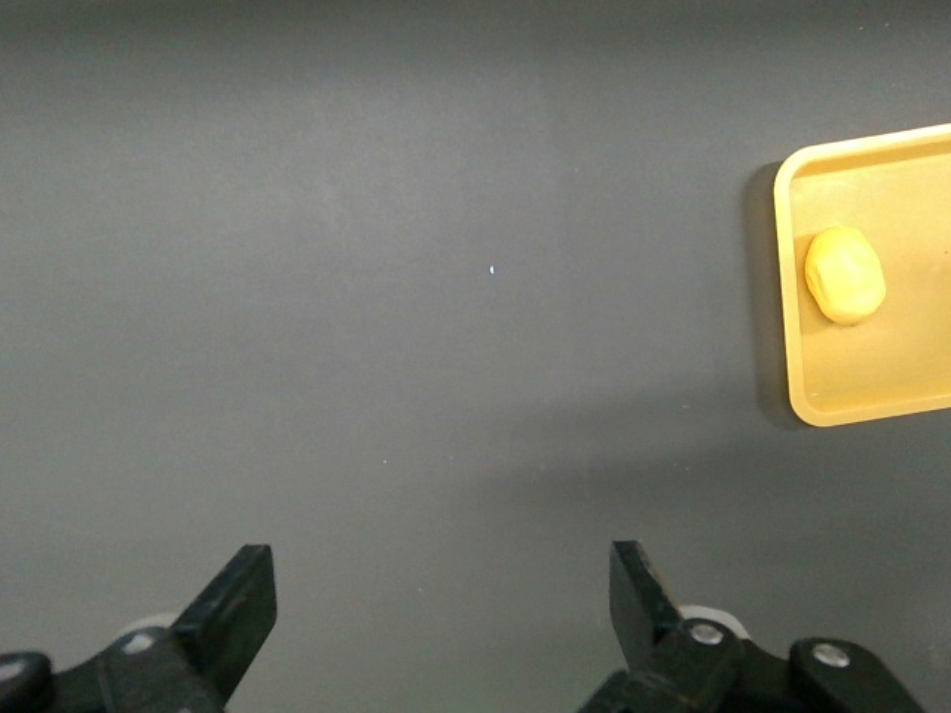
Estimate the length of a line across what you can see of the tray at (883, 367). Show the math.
Physical size ~ 26.1 cm
Edge pixels: (861, 138), (879, 418)
Size in pixels = sqrt((879 - 861)**2 + (418 - 138)**2) = 281 px
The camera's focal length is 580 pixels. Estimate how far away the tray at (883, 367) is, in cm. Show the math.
Depth = focal length * physical size / size in pixels = 580 * 26.1 / 281 = 53.9 cm
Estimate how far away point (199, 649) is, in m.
0.114
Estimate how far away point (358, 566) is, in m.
0.599
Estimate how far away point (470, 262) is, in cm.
55.4
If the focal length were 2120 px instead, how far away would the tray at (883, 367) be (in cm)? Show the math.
Depth = focal length * physical size / size in pixels = 2120 * 26.1 / 281 = 196.9 cm
